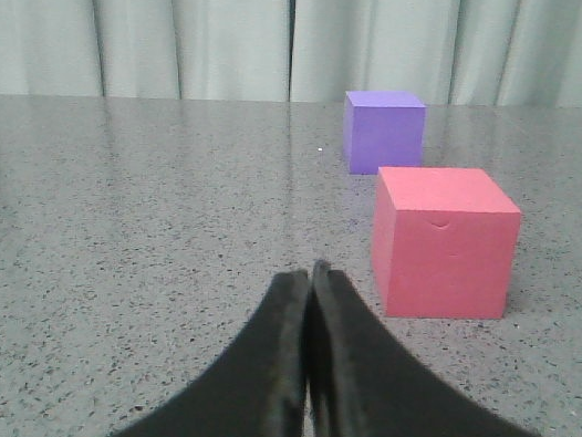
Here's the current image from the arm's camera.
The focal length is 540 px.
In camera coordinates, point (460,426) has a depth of 66 millimeters.
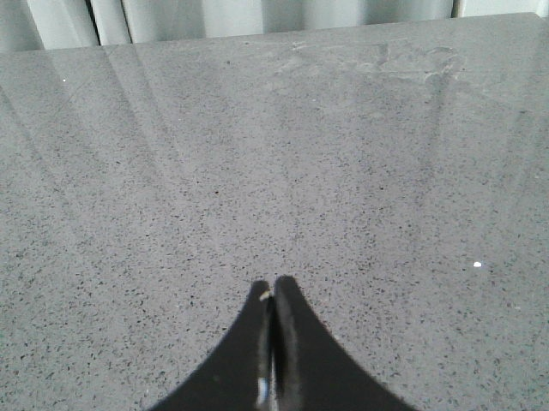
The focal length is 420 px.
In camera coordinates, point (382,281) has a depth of 295 millimeters.
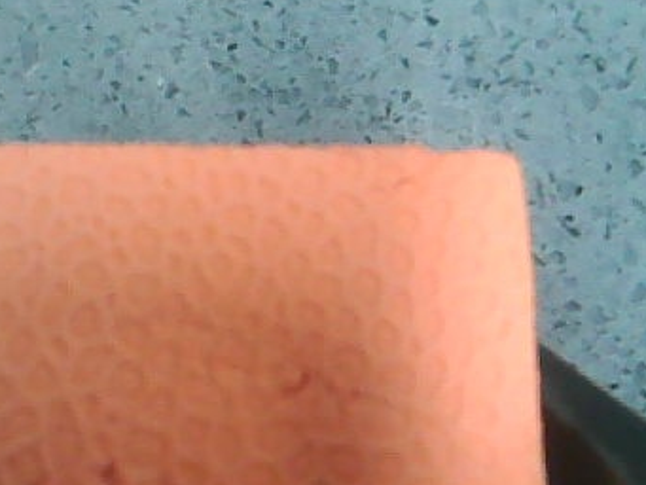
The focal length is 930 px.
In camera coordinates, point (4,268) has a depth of 90 millimeters.
